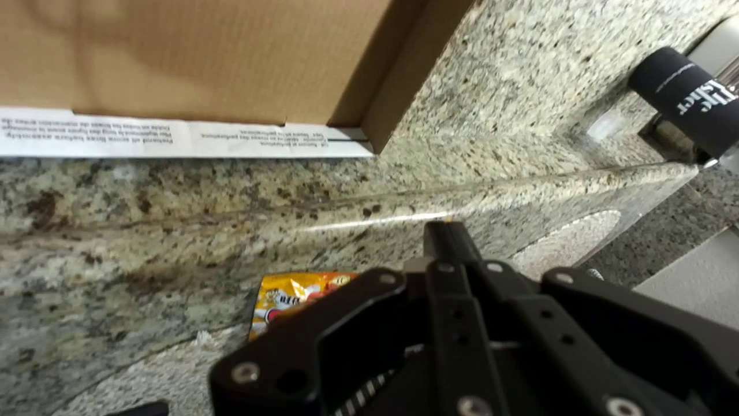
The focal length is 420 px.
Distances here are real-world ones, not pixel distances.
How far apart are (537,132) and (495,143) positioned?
0.102 m

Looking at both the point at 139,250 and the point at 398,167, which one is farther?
the point at 398,167

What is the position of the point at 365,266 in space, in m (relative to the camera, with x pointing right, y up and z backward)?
(-0.006, -0.054, -0.399)

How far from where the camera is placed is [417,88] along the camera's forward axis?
354mm

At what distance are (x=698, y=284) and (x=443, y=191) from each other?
73.7 cm

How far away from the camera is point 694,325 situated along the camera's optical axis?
10.0 centimetres

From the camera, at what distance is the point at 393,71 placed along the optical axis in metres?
0.371

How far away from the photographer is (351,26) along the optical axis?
32.1 centimetres

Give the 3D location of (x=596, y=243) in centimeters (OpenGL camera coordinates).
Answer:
(46.7, -7.2, -88.2)

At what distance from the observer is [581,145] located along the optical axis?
0.678m

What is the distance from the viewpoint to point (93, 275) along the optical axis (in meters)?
0.240

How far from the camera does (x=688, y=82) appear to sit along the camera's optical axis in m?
0.573

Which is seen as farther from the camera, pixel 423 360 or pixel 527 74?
pixel 527 74

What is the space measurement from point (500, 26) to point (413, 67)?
0.370ft

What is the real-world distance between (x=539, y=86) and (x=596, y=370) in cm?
50.7

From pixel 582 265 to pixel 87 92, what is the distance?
1.044m

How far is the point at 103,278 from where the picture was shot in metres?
0.243

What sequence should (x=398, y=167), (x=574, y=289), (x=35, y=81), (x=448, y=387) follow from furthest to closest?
(x=398, y=167) > (x=35, y=81) > (x=574, y=289) > (x=448, y=387)

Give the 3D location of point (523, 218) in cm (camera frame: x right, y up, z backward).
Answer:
(18.9, -1.2, -52.9)

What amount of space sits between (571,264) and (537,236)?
384mm

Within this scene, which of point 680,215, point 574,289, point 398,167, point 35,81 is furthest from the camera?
point 680,215

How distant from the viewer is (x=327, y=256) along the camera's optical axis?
348 mm
